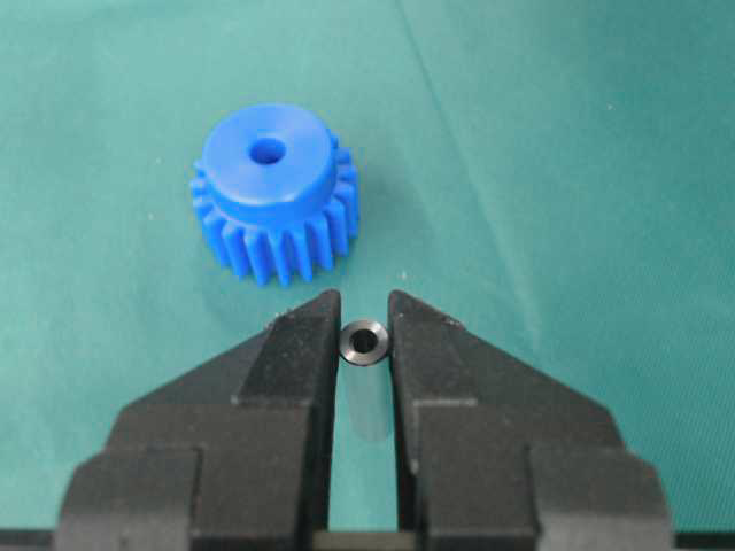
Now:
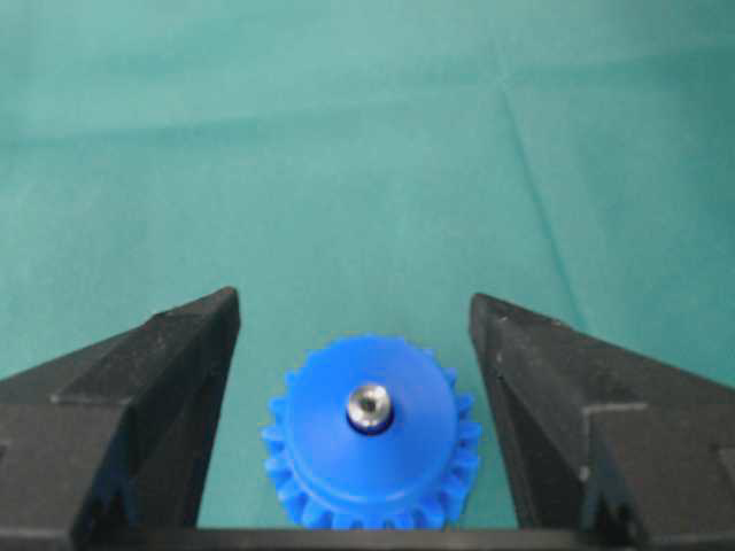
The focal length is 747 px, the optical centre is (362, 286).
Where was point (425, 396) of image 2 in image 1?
[309, 138]
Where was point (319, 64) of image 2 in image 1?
out of view
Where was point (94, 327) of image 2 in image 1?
[58, 149]
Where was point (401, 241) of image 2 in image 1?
[303, 74]
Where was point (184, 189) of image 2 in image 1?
[126, 49]
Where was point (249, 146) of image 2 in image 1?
[179, 16]
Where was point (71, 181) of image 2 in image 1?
[33, 50]
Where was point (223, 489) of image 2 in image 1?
[166, 247]
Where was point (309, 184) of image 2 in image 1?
[229, 39]
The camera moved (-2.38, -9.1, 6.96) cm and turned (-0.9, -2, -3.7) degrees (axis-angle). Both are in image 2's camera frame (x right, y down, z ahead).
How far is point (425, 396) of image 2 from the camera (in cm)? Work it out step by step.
Match in image 1: (309, 138)
Lens distortion: small
With the camera's turn undone = (309, 138) rotated by (0.9, 2, 3.7) degrees = (345, 124)
Parallax in y = 124 - 396 = -272 px
Pixels from centre = 124 - 286 = -162 px
Depth = (focal length * move down - pixels from centre * move ahead) / parallax = (747 * (-9.1) - (-162) * 6.96) / (-272) = (-6797.7 - (-1127.52)) / (-272) = -5670.18 / (-272) = 20.8 cm
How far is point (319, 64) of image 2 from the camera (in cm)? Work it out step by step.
Match in image 1: out of view, so can't triangulate
Depth ~ 33.7 cm
